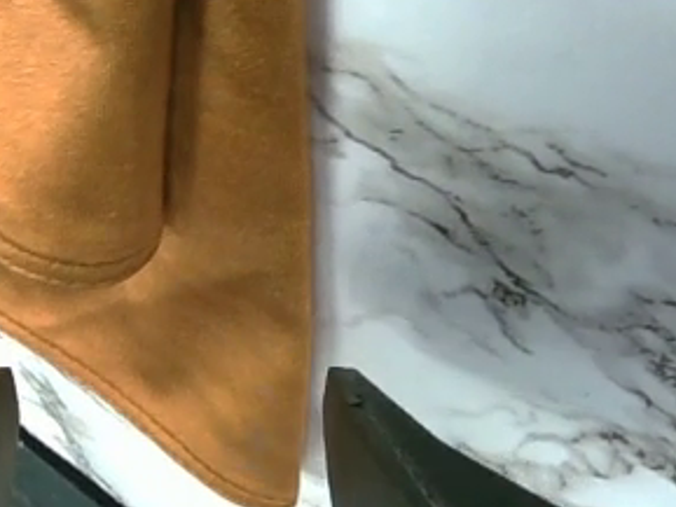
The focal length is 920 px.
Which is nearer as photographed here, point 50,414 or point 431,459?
point 431,459

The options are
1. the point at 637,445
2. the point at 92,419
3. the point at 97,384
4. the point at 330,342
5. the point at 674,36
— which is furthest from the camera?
the point at 92,419

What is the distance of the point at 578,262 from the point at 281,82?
4.8 centimetres

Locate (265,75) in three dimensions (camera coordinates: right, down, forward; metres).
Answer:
(-0.010, -0.025, 0.130)

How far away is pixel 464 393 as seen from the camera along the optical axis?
6.39 inches

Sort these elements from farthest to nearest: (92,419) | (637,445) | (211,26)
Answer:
(92,419)
(637,445)
(211,26)

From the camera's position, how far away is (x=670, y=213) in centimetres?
11.9

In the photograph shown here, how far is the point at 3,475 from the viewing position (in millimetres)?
130

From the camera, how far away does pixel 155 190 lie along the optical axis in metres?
0.148

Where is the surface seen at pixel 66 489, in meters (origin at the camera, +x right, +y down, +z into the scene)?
(-0.096, 0.084, 0.316)

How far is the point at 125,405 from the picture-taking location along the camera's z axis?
0.217 m

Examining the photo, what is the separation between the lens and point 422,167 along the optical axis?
0.133 metres

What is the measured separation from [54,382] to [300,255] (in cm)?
13.1

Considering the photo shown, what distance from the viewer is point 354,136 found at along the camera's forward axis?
136 millimetres

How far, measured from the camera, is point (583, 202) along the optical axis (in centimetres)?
12.4

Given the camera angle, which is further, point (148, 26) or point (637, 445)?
point (637, 445)

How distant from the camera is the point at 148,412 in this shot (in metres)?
0.214

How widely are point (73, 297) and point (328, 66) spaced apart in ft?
0.344

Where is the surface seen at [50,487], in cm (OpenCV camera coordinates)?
(-10.5, 8.6, 32.3)

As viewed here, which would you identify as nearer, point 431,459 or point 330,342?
point 431,459

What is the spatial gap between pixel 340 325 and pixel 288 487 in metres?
0.055

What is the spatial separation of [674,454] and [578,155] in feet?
0.178

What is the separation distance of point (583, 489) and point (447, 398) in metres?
0.027
